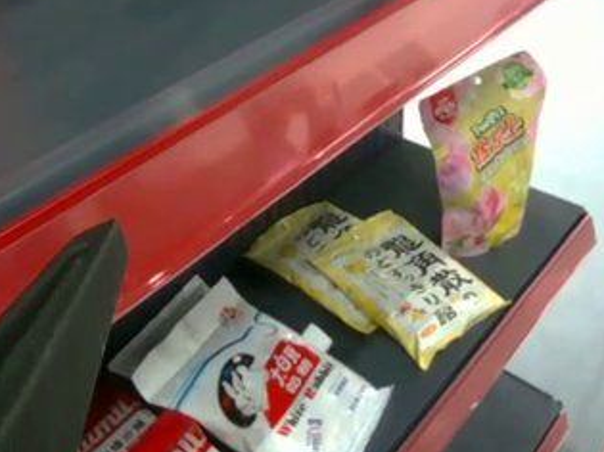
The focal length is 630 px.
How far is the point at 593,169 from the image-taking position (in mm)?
1666

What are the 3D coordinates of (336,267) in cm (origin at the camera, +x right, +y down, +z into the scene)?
(3.9, 4.7, 70.3)

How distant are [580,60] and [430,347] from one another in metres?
1.826

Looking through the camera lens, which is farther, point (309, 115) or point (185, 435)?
point (185, 435)

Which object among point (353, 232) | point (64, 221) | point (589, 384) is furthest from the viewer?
point (589, 384)

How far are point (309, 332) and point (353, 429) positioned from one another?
112 mm

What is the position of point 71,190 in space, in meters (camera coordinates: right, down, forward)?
(-0.067, -0.010, 0.190)

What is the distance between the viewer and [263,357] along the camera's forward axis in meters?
0.595

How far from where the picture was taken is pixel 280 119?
23.2 centimetres

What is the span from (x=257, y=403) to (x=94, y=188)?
0.408m

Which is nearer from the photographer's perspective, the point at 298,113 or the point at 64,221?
the point at 64,221

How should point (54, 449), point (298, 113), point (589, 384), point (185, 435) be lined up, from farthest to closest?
point (589, 384)
point (185, 435)
point (298, 113)
point (54, 449)

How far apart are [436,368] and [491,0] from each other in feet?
1.317

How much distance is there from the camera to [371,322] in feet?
2.177

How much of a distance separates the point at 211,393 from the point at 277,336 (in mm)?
85

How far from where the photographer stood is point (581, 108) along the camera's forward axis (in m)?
1.904

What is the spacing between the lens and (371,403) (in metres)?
0.582

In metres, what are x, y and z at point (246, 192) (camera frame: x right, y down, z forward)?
(-0.019, -0.011, 0.226)

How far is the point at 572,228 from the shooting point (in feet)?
2.486

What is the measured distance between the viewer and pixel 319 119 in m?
0.244

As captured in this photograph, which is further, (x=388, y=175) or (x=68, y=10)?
(x=388, y=175)

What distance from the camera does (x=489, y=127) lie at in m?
0.676

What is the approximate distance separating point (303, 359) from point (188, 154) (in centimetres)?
41.6
